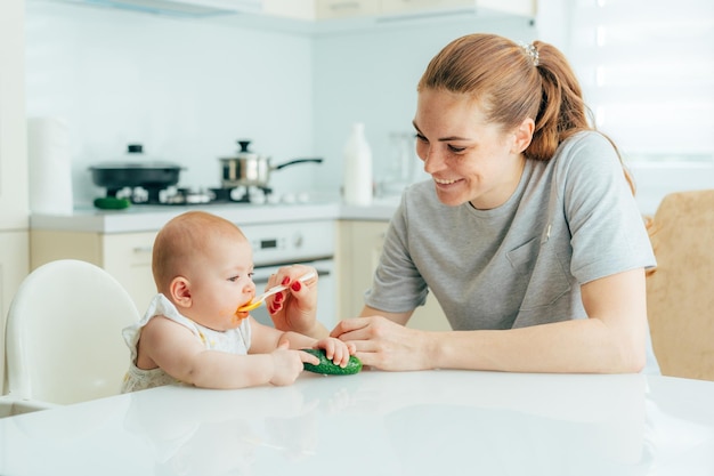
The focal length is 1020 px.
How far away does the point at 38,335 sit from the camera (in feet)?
5.57

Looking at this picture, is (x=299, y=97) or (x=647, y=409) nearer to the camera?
(x=647, y=409)

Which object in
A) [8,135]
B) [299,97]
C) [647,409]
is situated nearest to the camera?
[647,409]

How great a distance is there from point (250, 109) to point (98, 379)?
253 centimetres

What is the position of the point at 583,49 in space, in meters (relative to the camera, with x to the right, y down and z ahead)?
(0.86, -0.72, 3.86)

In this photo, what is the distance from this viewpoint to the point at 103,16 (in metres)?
3.58

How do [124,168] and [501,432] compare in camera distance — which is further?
[124,168]

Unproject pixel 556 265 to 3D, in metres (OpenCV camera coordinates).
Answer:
(0.34, 0.05, 1.74)

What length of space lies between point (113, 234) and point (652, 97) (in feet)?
6.60

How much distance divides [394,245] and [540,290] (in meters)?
0.33

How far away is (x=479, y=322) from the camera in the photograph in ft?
6.11

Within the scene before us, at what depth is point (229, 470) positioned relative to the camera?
0.97 m

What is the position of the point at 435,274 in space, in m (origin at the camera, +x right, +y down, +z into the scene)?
(0.15, 0.07, 1.89)

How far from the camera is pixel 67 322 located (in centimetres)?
176

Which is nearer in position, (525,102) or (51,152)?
(525,102)

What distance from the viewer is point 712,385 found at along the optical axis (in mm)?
1402

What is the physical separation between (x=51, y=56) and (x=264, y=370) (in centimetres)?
241

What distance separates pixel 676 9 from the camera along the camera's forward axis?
363 centimetres

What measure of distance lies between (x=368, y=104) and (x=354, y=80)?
5.4 inches

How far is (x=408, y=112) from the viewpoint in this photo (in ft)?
13.7

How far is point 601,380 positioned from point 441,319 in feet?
6.67

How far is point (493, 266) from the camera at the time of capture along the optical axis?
71.1 inches

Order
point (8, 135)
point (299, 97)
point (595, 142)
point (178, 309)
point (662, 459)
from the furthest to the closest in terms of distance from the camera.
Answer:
point (299, 97) → point (8, 135) → point (595, 142) → point (178, 309) → point (662, 459)
